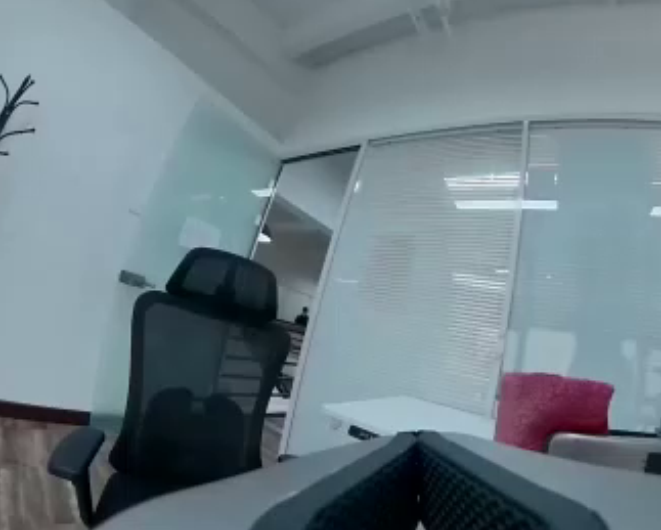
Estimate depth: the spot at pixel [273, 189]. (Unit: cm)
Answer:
About 271.2 cm from the camera.
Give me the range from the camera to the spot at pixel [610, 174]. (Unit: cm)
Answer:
Close to 107.6 cm.
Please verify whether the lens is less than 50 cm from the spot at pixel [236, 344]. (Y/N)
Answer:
N.
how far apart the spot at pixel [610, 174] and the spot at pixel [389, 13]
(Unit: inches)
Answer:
80.6 in or so.
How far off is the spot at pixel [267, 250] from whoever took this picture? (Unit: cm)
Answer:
268.5 cm, roughly.
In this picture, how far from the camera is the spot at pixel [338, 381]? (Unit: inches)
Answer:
The spot at pixel [338, 381] sits about 65.3 in away.
